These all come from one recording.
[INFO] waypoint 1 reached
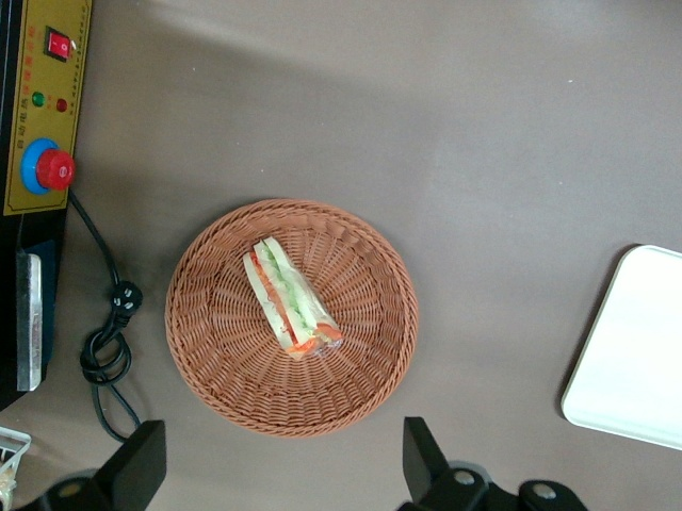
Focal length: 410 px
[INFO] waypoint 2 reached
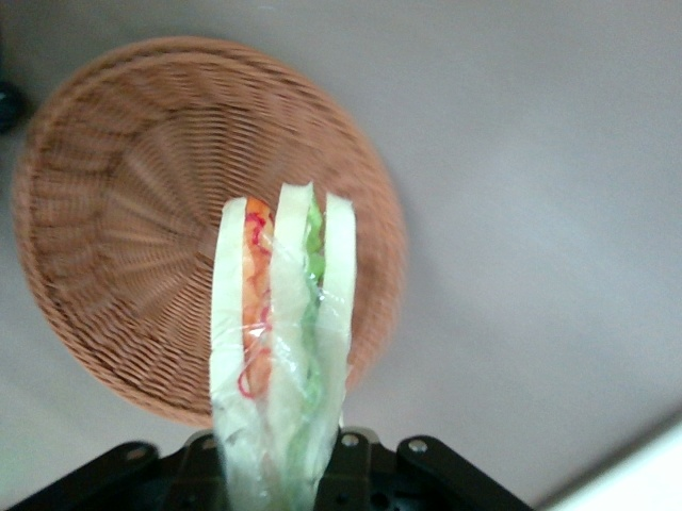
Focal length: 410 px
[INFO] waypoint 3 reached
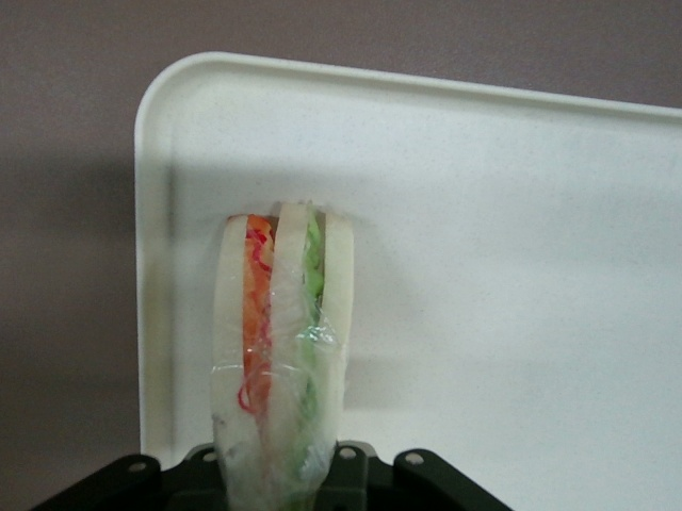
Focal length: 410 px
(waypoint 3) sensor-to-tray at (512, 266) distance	0.200 metres
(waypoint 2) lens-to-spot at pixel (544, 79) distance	0.293 metres
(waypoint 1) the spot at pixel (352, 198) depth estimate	0.514 metres
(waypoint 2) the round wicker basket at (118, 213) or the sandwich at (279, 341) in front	The sandwich
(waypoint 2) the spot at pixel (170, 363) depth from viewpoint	0.347 metres
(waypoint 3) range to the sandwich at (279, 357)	0.120 metres
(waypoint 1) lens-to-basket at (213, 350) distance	0.508 metres
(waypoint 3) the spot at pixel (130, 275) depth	0.192 metres
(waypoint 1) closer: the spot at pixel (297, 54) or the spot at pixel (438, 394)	The spot at pixel (297, 54)
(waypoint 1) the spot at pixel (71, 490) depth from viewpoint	0.096 metres
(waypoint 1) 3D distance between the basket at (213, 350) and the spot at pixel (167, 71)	0.336 metres
